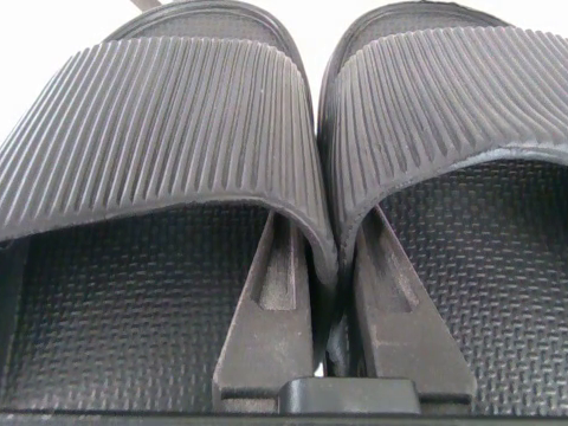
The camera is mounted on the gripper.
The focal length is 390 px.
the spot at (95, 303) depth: 11.0 centimeters
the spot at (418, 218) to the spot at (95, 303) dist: 9.8 centimeters
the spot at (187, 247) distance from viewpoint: 11.9 centimeters
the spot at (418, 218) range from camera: 11.8 centimeters
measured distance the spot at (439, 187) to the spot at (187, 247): 8.1 centimeters
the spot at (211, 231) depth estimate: 12.0 centimeters
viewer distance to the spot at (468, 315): 10.7 centimeters
